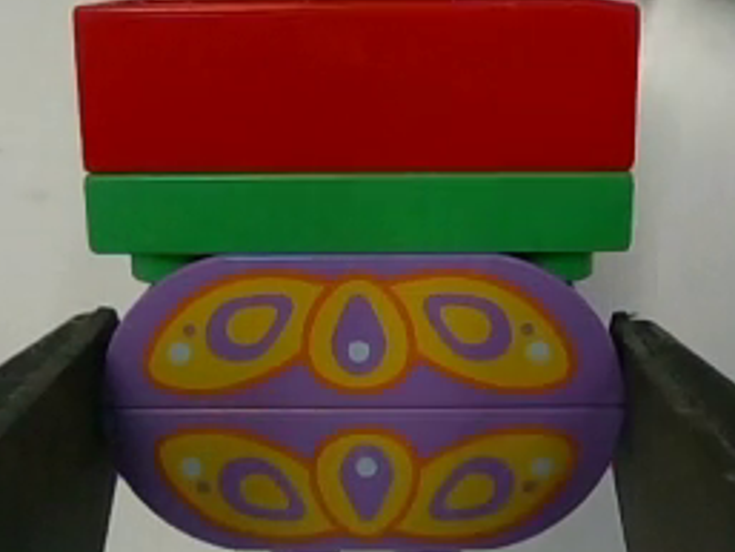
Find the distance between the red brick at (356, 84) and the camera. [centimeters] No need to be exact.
12cm
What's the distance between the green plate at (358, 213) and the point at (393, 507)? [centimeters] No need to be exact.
3cm
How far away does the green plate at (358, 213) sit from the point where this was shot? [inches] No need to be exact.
5in
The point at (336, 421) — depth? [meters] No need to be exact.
0.13m
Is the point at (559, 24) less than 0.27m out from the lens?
yes
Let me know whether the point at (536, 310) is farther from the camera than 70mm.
yes
